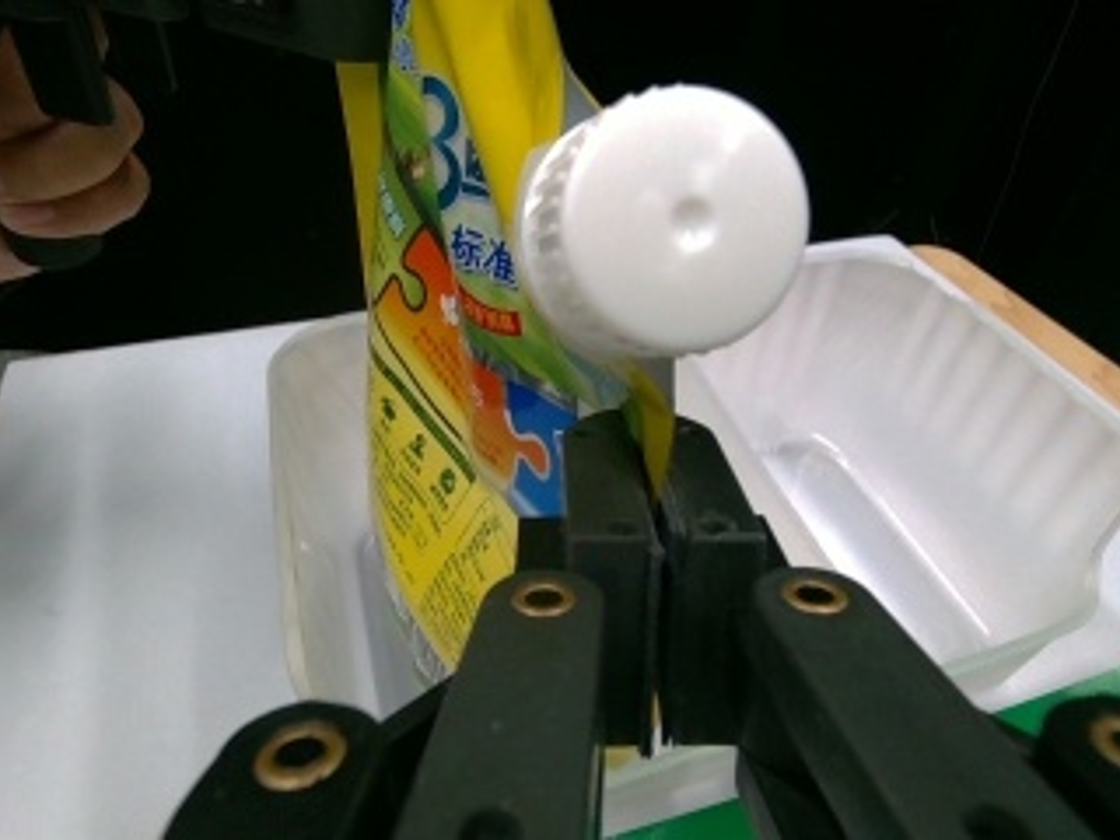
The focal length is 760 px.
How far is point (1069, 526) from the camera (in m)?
0.238
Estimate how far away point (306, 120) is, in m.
0.967
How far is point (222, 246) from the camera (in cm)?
103.5
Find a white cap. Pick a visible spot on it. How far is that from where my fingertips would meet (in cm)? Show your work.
Where the fingertips would meet: pixel (625, 464), depth: about 11.2 cm
White cap: pixel (659, 218), depth: about 7.6 cm
Ahead = object depth - fingertip depth = 7.6 - 11.2 = -3.6 cm
Right of the fingertips: about 0.1 cm
Down from the fingertips: about -2.7 cm
Straight-line distance = sqrt(ahead^2 + right^2 + down^2) = sqrt((-3.6)^2 + 0.1^2 + (-2.7)^2) = 4.5 cm
